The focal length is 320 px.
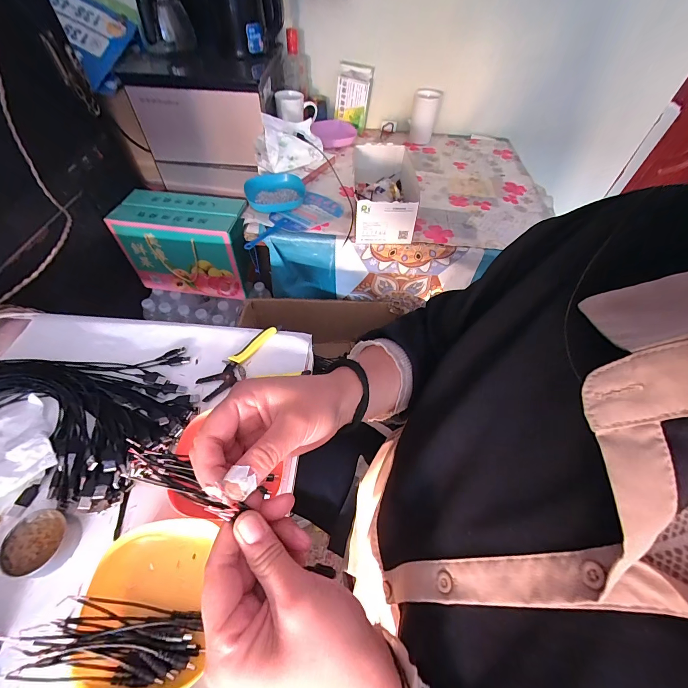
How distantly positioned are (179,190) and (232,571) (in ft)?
3.369

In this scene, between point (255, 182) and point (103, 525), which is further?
point (255, 182)

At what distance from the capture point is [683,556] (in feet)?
0.468

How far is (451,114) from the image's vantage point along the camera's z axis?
3.444ft

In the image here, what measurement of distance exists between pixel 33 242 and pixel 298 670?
844 mm

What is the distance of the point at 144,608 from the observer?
0.332 meters

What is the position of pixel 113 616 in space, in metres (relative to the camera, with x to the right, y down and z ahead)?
(-0.230, 0.271, 0.321)

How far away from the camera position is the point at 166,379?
0.497 metres

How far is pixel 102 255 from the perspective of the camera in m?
0.815

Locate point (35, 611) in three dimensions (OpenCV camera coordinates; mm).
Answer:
(-321, 278, 336)

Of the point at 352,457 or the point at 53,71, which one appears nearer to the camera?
the point at 352,457

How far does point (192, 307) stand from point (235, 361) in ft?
1.901

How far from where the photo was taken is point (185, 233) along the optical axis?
0.819m

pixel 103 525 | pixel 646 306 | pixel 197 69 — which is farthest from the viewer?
pixel 197 69

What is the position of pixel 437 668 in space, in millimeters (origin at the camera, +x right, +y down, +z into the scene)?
(60, 209, 207)

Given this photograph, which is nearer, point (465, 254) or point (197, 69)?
point (465, 254)

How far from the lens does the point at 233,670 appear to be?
156 millimetres

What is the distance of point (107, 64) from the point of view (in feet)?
2.587

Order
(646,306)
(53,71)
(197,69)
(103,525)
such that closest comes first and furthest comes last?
(646,306)
(103,525)
(53,71)
(197,69)

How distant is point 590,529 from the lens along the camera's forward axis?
166 mm

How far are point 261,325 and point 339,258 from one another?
30.6cm

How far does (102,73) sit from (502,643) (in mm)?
1226

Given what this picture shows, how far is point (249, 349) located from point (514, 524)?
43.2 cm
